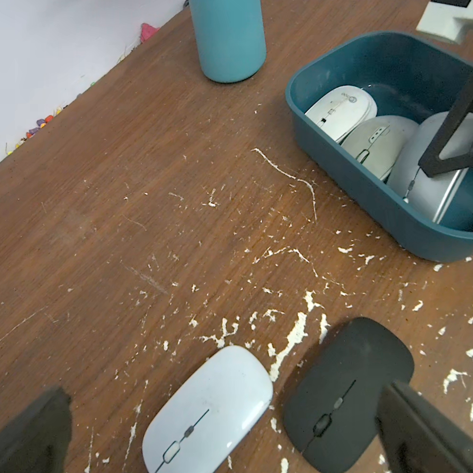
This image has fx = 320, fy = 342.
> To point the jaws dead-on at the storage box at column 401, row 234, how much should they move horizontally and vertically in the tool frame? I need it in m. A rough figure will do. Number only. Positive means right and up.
[+0.16, -0.05]
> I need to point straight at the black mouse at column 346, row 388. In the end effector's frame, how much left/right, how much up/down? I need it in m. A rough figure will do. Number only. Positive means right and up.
[+0.09, -0.12]
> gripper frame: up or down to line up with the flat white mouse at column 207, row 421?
down
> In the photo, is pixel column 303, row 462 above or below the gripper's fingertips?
below
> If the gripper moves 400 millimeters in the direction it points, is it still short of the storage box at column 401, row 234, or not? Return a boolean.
false
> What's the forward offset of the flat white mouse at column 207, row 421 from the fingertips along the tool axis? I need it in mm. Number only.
89
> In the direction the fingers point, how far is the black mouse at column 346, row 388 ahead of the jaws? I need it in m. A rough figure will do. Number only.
0.10
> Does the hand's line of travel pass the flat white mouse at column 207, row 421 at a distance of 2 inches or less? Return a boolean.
false
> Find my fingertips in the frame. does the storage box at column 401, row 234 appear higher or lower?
higher
